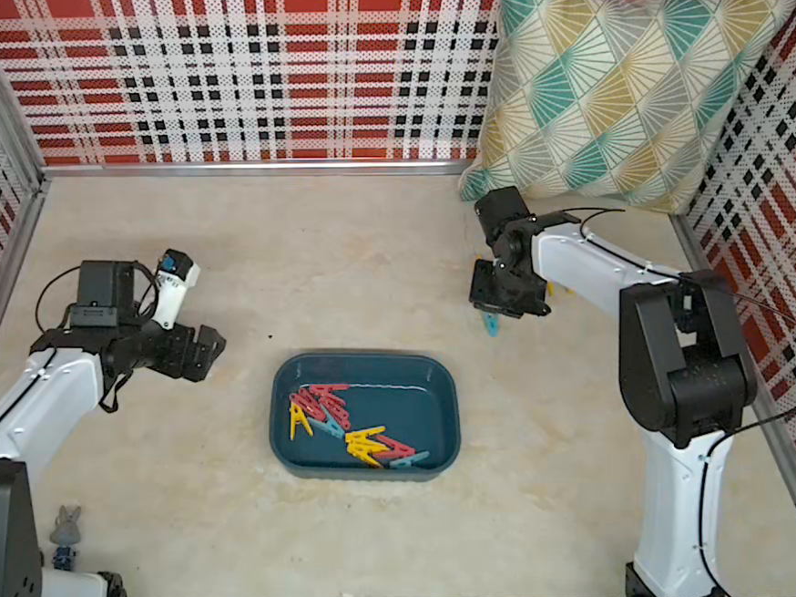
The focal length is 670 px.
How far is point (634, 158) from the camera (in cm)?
102.9
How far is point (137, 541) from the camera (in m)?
0.832
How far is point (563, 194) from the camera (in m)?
1.126
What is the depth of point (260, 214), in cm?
117.6
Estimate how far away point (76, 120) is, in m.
1.215
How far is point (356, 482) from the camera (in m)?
0.876
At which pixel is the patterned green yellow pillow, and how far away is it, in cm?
(602, 98), 96.4 cm
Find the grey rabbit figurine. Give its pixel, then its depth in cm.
(66, 532), 81.4 cm
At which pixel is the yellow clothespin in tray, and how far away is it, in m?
(362, 444), 0.897 m
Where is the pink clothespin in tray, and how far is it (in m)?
(319, 400), 0.934 m
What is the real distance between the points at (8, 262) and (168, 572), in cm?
62.4
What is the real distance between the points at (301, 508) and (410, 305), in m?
0.349
